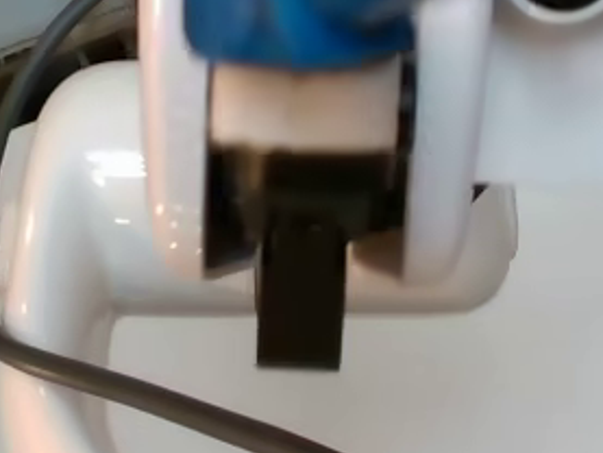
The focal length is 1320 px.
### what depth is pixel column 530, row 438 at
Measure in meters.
1.6

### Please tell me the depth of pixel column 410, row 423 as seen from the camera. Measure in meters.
1.6

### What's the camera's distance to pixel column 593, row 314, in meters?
1.7

